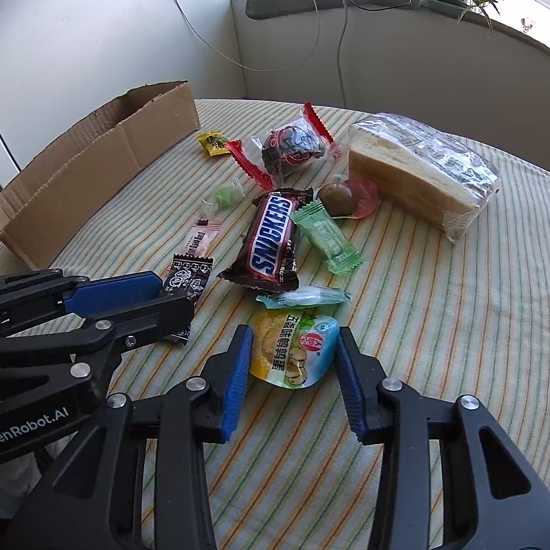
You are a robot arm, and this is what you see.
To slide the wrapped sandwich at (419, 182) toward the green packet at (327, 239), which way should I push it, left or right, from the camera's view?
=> Left
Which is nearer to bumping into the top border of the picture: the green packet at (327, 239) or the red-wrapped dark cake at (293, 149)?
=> The red-wrapped dark cake
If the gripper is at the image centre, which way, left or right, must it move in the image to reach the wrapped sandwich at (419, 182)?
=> Right
